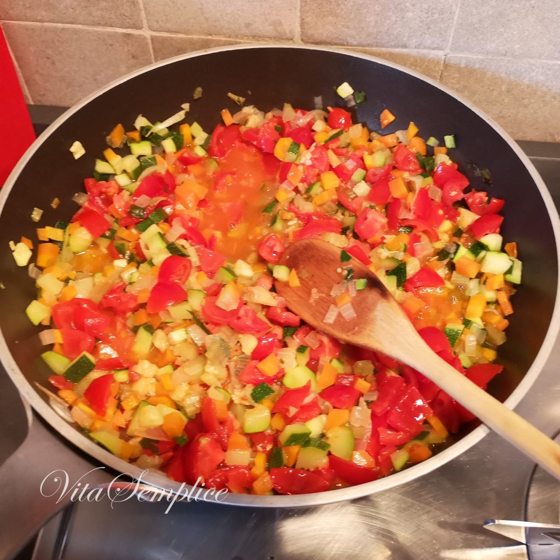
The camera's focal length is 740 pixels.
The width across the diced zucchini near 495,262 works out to twelve millimetres.
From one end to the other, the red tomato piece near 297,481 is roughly twenty-eight millimetres.
